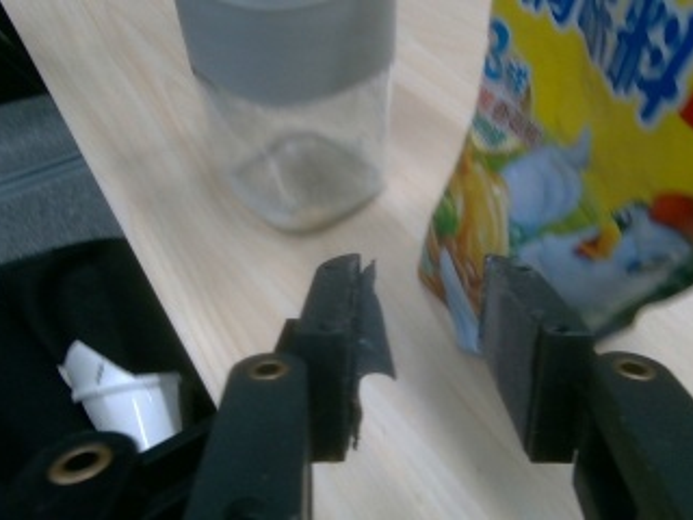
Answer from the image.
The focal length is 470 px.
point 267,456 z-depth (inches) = 2
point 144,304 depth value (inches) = 10
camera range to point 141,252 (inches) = 9
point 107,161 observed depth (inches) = 10
